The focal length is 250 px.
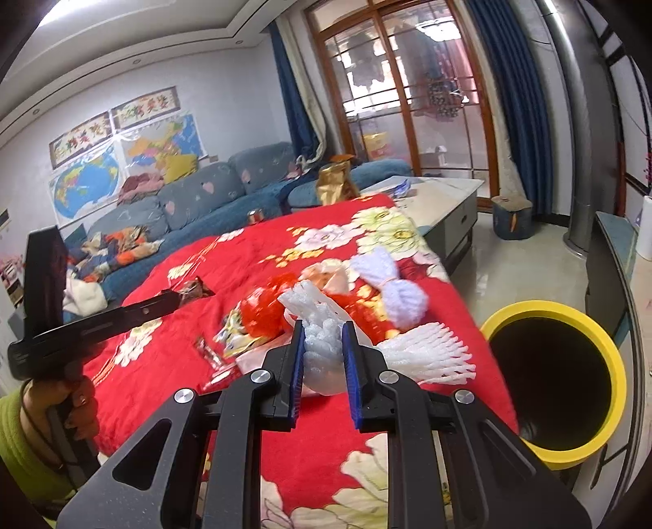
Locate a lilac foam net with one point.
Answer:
(393, 285)

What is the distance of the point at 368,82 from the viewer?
2.066 meters

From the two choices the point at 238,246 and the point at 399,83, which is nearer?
the point at 238,246

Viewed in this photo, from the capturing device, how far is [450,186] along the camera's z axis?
121.7 centimetres

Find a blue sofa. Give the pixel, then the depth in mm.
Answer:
(212, 194), 2411 mm

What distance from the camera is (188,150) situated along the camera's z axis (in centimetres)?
240.6

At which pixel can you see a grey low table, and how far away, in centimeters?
(443, 204), 101.2 centimeters

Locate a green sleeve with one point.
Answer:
(12, 441)

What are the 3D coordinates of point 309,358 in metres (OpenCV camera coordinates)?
(-0.006, 0.040, 0.105)

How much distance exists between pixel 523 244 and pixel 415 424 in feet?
5.792

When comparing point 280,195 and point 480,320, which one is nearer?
point 480,320

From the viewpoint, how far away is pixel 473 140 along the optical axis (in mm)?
1687

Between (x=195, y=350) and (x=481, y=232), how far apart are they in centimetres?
181.3

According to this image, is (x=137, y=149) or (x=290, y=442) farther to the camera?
(x=137, y=149)

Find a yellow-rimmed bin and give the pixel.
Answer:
(570,374)

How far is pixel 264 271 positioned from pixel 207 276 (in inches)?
6.65

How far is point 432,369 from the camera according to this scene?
0.451 feet

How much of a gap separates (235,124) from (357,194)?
253.2 cm

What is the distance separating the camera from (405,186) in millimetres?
1167

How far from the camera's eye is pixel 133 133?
74.52 inches

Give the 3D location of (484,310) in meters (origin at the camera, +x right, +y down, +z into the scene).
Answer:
(0.729, 0.195, 0.955)

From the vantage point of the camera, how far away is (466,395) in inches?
2.47

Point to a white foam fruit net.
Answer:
[320, 325]
